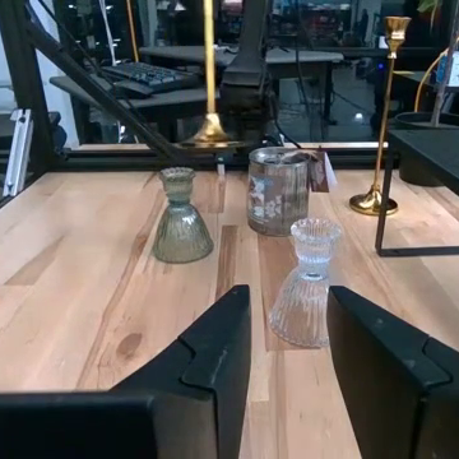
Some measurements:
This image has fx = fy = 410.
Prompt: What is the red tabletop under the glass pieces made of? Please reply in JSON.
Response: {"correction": "The tabletop is not red; it is a light tan colour.", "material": "It looks like wood."}

Prompt: Are you pointing at the silvery cup at (278, 191) closely enough that the miss is under 3 cm?
Response: No

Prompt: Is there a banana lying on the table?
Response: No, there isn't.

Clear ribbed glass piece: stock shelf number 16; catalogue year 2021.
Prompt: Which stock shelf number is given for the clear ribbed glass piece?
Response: The clear ribbed glass piece has stock shelf number 16.

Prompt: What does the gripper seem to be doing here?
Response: It seems to be reaching toward the clear ribbed glass piece, perhaps to pick it up.

